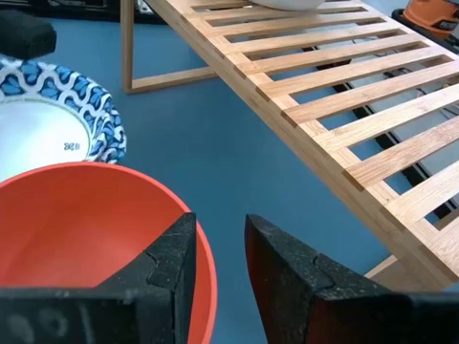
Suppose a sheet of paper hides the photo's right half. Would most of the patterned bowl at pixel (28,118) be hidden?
No
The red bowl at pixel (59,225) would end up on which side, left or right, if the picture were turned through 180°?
Right
